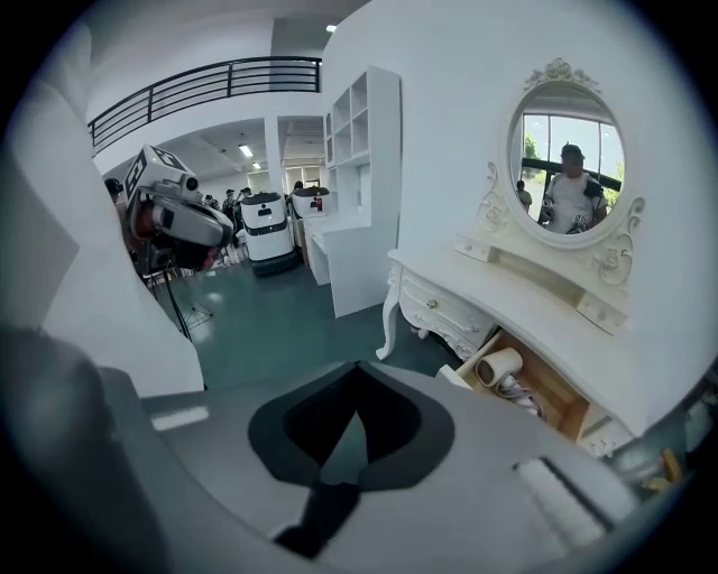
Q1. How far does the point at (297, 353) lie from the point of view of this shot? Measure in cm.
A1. About 112.5 cm.

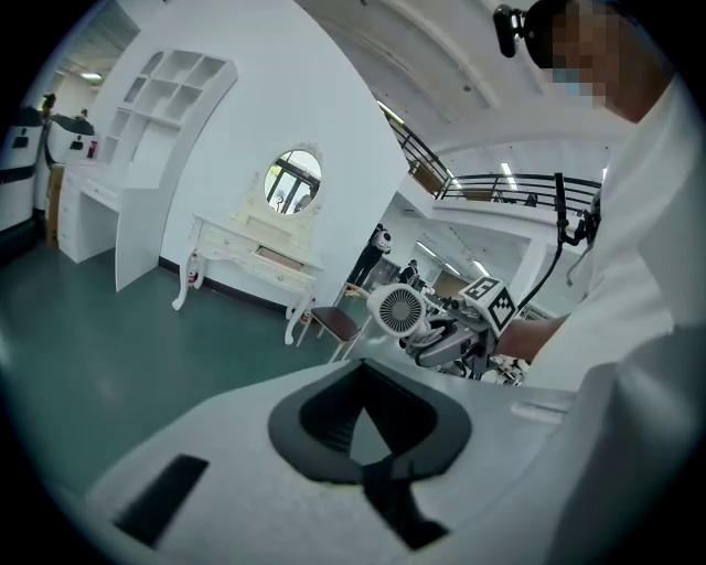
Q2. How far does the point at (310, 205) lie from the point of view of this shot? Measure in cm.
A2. About 132.8 cm.

